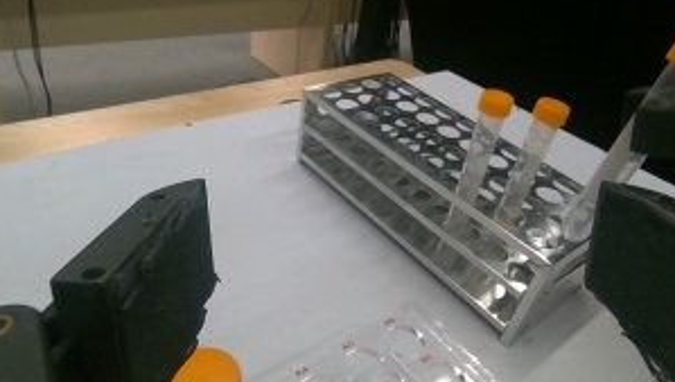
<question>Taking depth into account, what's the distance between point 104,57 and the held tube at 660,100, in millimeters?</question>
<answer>2371</answer>
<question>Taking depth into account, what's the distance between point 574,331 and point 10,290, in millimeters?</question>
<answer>361</answer>
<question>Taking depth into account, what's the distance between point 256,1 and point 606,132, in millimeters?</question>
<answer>1192</answer>
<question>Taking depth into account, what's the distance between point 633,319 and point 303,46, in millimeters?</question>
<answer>1933</answer>
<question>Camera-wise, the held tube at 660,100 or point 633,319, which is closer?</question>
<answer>point 633,319</answer>
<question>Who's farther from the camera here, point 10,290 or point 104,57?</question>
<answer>point 104,57</answer>
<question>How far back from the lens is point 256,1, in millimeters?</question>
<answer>1707</answer>
